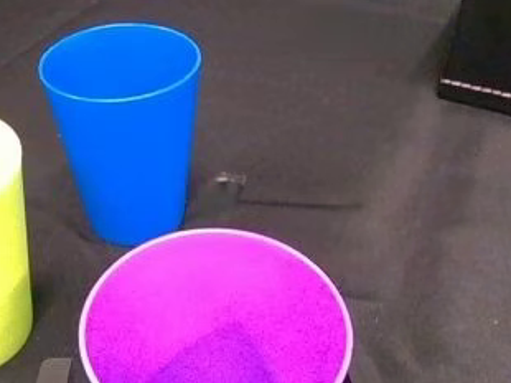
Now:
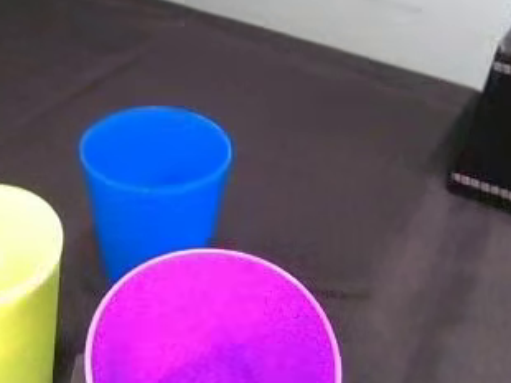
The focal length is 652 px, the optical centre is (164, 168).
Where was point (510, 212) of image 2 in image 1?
[503, 112]
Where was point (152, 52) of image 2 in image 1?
out of view
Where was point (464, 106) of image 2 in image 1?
[447, 16]
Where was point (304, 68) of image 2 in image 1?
out of view
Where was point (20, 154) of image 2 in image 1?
out of view
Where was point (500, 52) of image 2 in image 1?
out of view
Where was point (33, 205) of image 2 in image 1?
out of view
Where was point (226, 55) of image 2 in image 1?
out of view
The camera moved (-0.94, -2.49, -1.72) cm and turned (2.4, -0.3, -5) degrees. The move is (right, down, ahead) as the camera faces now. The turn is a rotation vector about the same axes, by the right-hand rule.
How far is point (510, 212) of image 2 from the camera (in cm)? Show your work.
Same point in image 1: (503, 112)
Lens distortion: small
Without the rotation = (503, 112) rotated by (-2.4, 0.3, 5) degrees = (509, 169)
Shift in y = 169 - 212 = -43 px
Pixels from centre = 169 - 168 = 1 px
Depth = (focal length * move down - pixels from centre * move ahead) / shift = (652 * (-2.49) - 1 * (-1.72)) / (-43) = (-1623.48 - (-1.72)) / (-43) = -1621.76 / (-43) = 37.7 cm
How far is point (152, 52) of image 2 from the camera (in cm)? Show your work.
Same point in image 1: out of view, so can't triangulate
Depth by eye ≈ 53.7 cm
